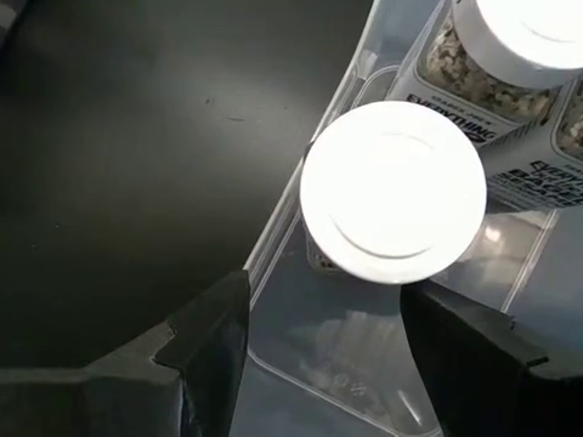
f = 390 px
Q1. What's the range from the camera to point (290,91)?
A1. 20.8 cm

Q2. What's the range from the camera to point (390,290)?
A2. 20.4 cm

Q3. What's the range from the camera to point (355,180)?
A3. 9.5 cm

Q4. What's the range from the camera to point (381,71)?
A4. 20.7 cm

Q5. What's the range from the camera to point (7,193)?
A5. 20.7 cm

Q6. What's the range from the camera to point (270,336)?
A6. 20.2 cm

